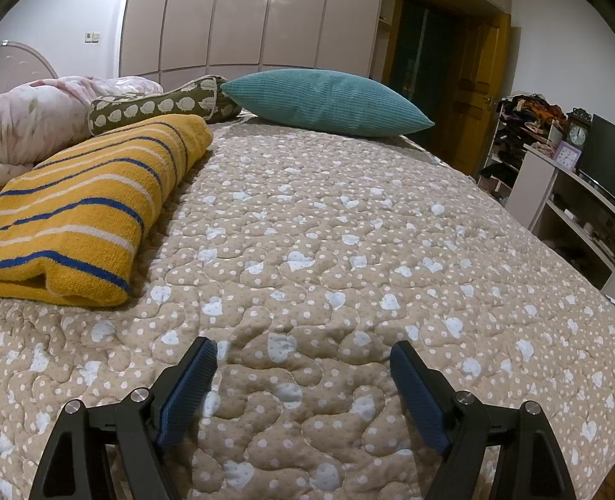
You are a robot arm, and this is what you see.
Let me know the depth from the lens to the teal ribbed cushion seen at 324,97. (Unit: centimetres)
46.7 cm
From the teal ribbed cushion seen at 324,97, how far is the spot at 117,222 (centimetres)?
48.0 cm
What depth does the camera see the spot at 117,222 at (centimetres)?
11.5 cm
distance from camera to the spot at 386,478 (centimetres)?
6.8 cm
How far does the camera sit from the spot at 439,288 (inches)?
6.2 in
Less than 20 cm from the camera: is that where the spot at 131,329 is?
Yes
